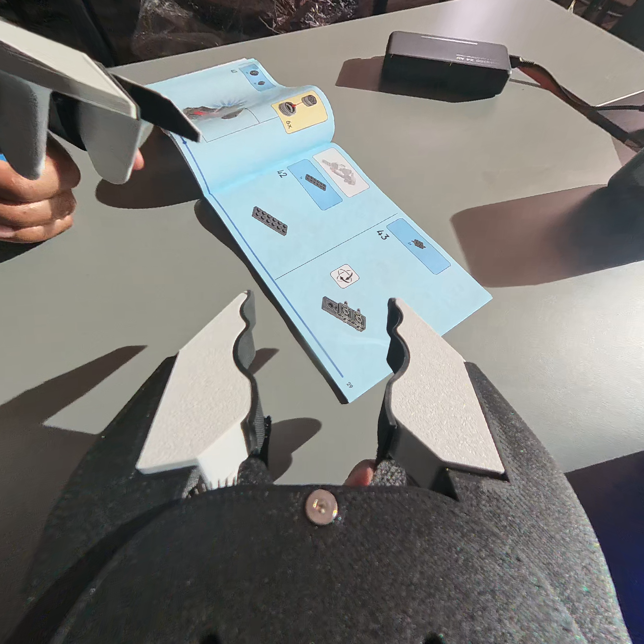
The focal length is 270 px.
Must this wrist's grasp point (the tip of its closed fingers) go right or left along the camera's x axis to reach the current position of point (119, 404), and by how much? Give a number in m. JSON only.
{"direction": "left", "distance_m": 0.114}

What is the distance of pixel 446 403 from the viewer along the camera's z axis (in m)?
0.08

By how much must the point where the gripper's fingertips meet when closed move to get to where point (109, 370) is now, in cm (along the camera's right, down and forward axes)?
(-12.6, 4.4, 0.9)

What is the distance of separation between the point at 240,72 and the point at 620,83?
16.85 inches

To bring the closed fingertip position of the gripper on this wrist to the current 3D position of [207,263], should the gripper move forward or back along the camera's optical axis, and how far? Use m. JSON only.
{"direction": "forward", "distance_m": 0.042}

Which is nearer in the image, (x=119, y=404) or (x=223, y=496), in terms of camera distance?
(x=223, y=496)

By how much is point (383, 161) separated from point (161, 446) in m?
0.27

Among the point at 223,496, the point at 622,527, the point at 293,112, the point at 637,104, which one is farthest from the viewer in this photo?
the point at 637,104

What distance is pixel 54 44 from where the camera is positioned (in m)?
0.11

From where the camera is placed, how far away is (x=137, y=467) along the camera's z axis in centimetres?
6.0

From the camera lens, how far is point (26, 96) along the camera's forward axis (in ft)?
0.37

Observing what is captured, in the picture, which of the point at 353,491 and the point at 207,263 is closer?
the point at 353,491

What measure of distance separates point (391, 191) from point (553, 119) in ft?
0.69

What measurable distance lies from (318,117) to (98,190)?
0.19m

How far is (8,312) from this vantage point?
175mm

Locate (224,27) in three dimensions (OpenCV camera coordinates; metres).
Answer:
(-0.219, -0.659, 0.605)

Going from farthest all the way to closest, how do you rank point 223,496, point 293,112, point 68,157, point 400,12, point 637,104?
point 400,12
point 637,104
point 293,112
point 68,157
point 223,496

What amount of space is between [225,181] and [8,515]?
236 millimetres

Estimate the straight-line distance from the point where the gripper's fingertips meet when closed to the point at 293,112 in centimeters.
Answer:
16.8

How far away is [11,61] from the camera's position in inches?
4.02

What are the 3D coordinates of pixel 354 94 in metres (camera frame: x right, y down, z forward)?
(0.034, -0.241, 0.286)

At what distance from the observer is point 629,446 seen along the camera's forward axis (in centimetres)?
15.2

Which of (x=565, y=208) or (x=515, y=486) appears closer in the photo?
(x=515, y=486)

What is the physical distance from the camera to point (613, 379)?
16.7 cm

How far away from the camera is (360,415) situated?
15.5cm

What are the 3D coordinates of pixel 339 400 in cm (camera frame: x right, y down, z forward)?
(1.0, 4.6, 15.8)

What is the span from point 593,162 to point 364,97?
8.99 inches
